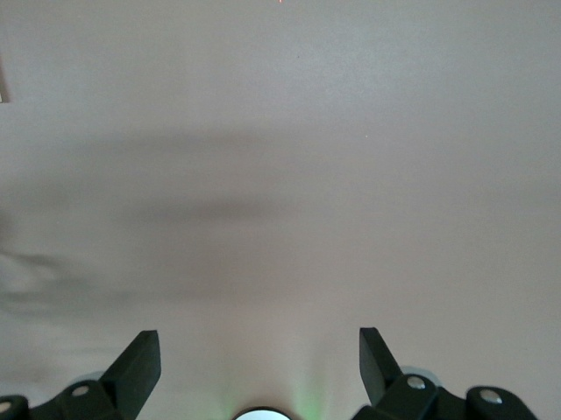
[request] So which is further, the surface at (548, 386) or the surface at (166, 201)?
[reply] The surface at (548, 386)
